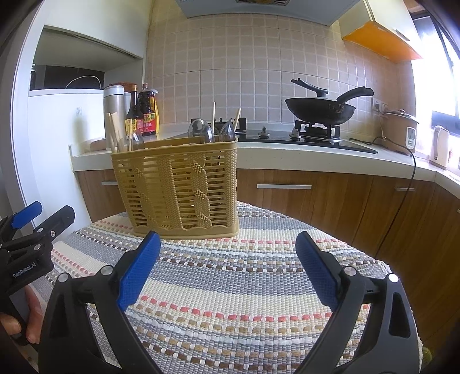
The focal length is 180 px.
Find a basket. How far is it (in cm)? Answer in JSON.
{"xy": [178, 183], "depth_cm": 22.5}
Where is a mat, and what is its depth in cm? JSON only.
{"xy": [230, 288], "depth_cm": 18.0}
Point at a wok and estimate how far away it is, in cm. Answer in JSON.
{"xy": [320, 109], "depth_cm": 52.3}
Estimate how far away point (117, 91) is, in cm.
38.5
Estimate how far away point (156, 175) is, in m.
0.219
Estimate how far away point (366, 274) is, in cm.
16.0
